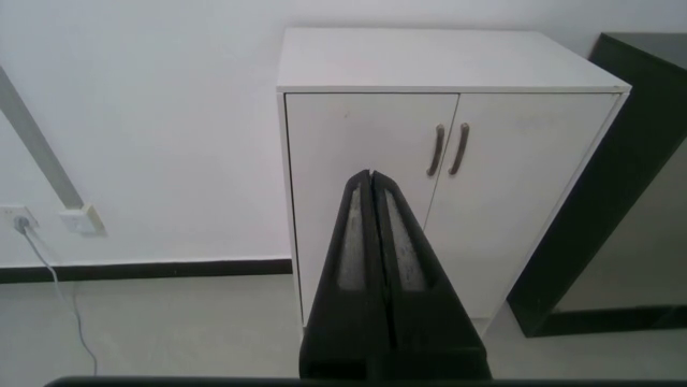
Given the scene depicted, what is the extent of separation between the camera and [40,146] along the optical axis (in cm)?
80.1

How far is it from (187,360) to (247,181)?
52.4 centimetres

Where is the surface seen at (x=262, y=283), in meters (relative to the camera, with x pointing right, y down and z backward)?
(-0.259, 0.274, -1.143)

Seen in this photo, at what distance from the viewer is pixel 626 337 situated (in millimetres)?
1083

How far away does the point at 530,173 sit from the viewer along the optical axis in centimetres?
60.8

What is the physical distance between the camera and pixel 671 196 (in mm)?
681

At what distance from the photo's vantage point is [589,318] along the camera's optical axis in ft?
3.422

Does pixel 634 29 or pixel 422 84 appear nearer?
pixel 422 84

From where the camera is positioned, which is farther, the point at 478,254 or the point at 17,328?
the point at 17,328

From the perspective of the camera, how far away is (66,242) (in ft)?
3.340

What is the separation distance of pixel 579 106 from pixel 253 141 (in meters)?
0.644

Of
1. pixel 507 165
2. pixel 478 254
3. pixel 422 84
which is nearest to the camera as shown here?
pixel 422 84

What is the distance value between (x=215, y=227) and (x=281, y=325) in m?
0.346

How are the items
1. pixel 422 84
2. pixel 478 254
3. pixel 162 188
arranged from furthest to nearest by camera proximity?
1. pixel 162 188
2. pixel 478 254
3. pixel 422 84

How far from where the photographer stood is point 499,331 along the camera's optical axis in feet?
3.511

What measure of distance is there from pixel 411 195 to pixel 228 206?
0.562m

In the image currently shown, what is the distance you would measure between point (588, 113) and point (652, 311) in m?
0.880

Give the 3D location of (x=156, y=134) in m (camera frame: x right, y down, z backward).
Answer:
(-0.427, -0.143, -0.812)

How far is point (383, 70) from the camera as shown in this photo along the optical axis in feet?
1.686

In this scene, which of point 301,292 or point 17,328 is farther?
point 17,328

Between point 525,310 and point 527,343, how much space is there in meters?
0.113

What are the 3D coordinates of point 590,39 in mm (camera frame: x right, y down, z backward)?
(523, -334, -751)

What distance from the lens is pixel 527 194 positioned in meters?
0.639
